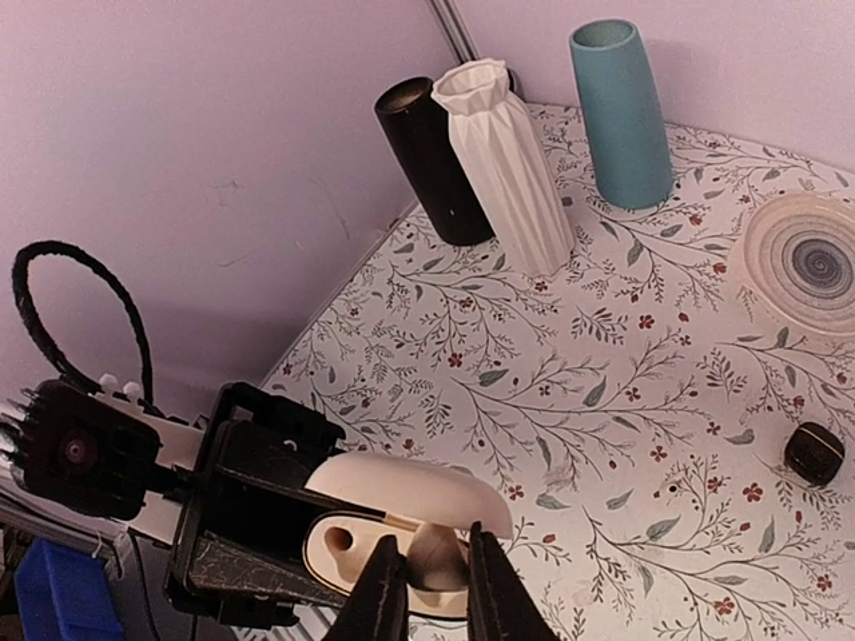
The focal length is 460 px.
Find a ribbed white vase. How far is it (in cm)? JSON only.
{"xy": [490, 127], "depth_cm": 35.9}
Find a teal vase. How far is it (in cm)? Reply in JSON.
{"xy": [624, 127], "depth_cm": 40.7}
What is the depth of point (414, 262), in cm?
61.4
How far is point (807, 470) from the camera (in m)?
0.264
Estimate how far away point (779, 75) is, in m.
0.373
